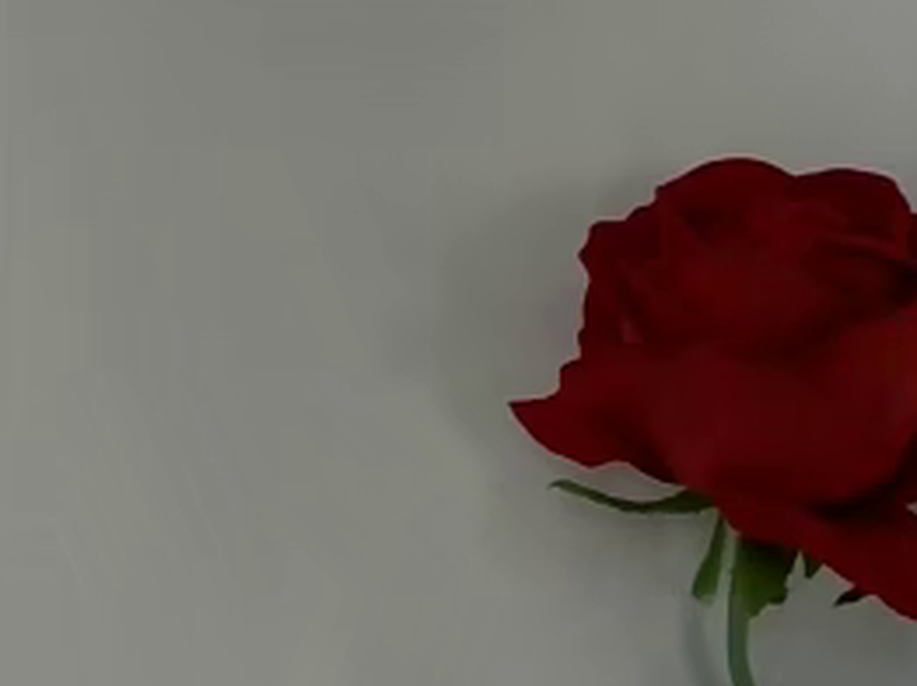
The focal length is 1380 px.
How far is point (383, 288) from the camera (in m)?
0.283
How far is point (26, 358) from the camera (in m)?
0.269
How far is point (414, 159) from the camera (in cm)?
28.3
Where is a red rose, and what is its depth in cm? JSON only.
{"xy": [817, 365], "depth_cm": 23.7}
